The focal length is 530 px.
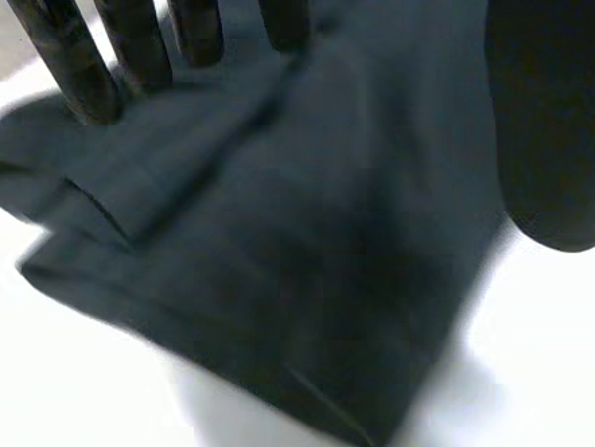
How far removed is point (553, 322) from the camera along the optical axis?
8.93 inches

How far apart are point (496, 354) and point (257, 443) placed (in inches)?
4.10

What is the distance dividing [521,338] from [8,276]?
0.286 m

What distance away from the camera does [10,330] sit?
0.940 feet

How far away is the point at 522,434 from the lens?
203 millimetres

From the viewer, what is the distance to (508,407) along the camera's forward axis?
21.0 centimetres

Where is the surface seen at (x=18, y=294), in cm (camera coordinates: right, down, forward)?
(-16.3, 4.1, 30.5)

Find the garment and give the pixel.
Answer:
[294,232]

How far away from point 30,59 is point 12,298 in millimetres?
501

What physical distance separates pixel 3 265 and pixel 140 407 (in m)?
0.159

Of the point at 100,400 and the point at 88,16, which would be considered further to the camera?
the point at 88,16

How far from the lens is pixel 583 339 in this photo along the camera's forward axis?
22.0 centimetres

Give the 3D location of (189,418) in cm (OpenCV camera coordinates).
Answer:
(-4.7, 8.3, 22.9)

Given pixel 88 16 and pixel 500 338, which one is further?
pixel 88 16

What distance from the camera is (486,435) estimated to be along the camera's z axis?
0.672 ft

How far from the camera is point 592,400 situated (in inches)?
8.06

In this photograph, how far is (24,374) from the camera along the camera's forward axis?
26.2 centimetres
